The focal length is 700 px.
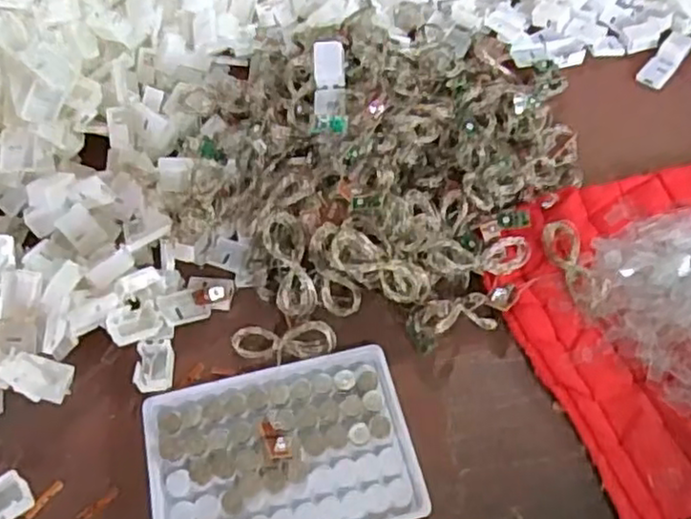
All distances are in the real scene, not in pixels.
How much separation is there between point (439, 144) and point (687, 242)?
15.7 centimetres

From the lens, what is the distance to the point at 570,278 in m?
0.40

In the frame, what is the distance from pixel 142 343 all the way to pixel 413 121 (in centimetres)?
20.1

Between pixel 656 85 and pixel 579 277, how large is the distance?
19.5 cm

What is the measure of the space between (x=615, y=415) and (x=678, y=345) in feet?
0.19

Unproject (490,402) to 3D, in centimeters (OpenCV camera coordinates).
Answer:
(7.7, 7.6, 37.1)

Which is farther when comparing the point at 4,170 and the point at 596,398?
the point at 4,170

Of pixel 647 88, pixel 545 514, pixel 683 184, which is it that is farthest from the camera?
pixel 647 88

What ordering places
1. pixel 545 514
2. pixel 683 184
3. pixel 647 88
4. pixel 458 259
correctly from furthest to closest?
pixel 647 88 > pixel 683 184 > pixel 458 259 > pixel 545 514

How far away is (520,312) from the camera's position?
39.3 cm

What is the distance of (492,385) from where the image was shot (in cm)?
37.6

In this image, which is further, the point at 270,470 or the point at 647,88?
the point at 647,88

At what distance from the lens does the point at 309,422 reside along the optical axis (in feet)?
1.18

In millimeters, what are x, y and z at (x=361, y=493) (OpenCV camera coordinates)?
(8, 115, 342)

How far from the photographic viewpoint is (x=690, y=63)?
514 millimetres

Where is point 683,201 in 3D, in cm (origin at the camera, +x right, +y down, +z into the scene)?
(21.3, -3.6, 43.7)

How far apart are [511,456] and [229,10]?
0.36 metres

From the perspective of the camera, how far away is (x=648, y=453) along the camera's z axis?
34.6 centimetres

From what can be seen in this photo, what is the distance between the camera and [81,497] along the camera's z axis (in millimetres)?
346

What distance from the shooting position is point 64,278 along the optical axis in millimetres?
380

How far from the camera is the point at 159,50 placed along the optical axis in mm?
480

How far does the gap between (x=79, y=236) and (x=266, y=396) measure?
0.494 ft
